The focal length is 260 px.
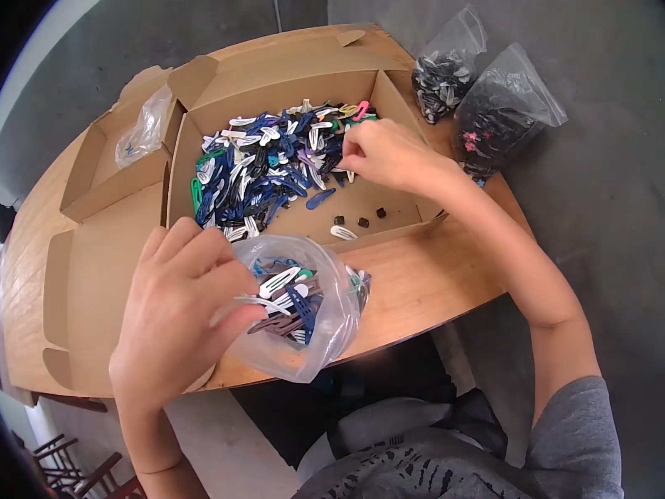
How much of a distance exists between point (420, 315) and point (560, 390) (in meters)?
0.190

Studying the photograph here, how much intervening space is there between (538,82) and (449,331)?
77.1 cm

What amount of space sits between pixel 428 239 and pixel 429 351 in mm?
213

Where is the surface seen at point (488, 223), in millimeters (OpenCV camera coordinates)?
(128, -22, 183)

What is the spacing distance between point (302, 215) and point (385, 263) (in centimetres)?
12.3

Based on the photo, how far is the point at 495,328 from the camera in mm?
520

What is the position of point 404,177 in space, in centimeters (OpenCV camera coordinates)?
(5.9, -6.1, 20.3)

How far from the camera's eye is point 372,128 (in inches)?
8.51

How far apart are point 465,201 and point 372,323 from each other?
17.6 centimetres

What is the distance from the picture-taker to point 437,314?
0.291m

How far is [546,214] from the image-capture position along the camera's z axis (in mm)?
295

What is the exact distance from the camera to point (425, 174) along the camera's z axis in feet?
0.635

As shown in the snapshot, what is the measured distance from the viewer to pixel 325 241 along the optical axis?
12.64 inches

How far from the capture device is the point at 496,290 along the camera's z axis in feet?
0.959

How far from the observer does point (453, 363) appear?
2.279 ft

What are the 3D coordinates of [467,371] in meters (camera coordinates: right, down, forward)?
(0.432, 0.405, 0.687)

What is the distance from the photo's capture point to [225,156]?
13.24 inches

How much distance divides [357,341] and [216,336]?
0.185 metres
